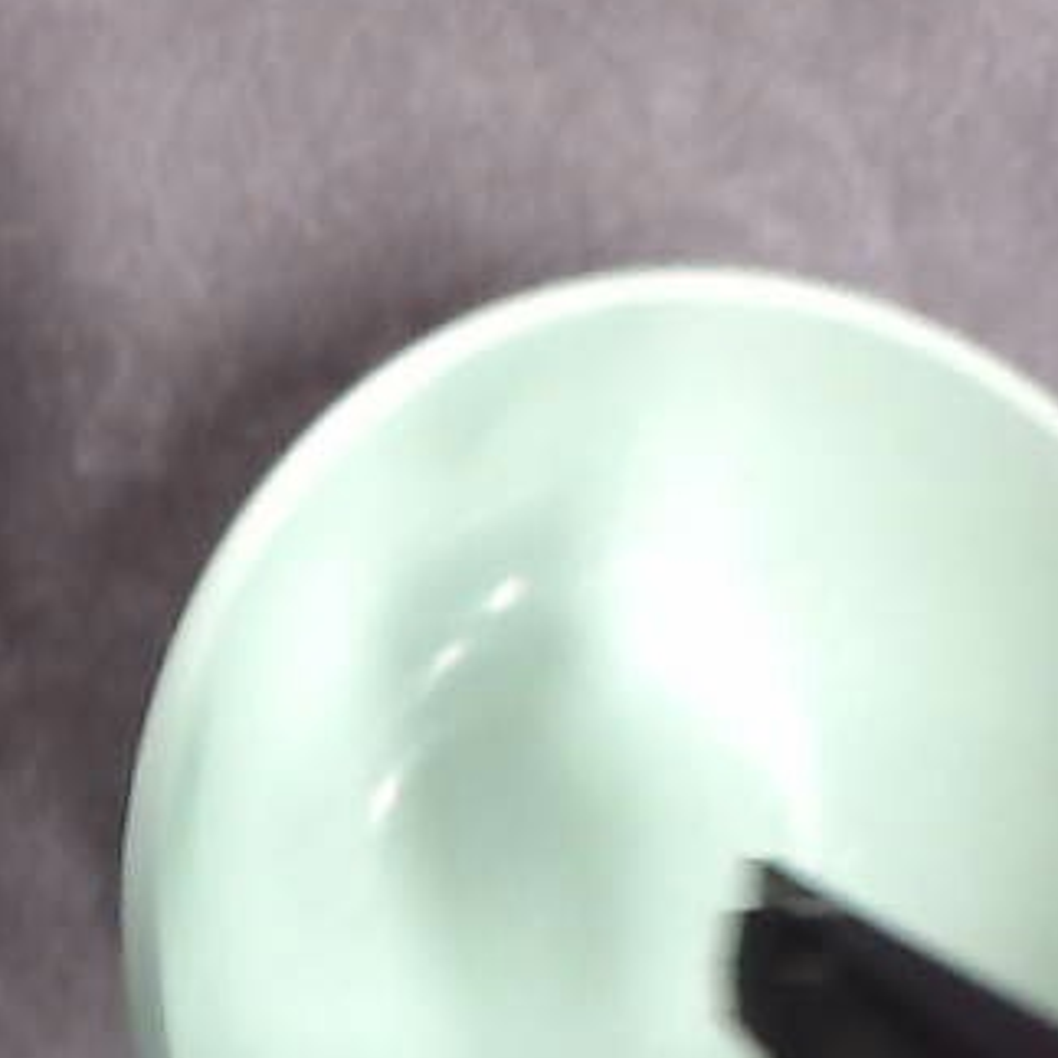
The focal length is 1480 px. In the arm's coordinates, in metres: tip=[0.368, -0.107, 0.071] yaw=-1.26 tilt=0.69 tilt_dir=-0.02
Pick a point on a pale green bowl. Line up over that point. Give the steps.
Pale green bowl: pixel (686, 571)
Spot straight below the gripper: (235, 946)
Offset right in the image: about 0.065 m
Offset up in the image: about 0.053 m
Image right, in the arm's axes = (cos(yaw), sin(yaw)) = (cos(-1.26), sin(-1.26)) = (0.306, -0.952)
Image up, in the arm's axes = (-sin(yaw), cos(yaw)) = (0.952, 0.306)
Move = offset right * image right + offset up * image up = 0.065 * (0.306, -0.952) + 0.053 * (0.952, 0.306) = (0.070, -0.046) m
Goal = tip + move = (0.368, -0.107) + (0.070, -0.046) = (0.438, -0.153) m
Distance to move = sqrt(0.070^2 + (-0.046)^2) = 0.084 m
Lined up before the move (within 0.02 m)? 0.084 >= 0.02, so no
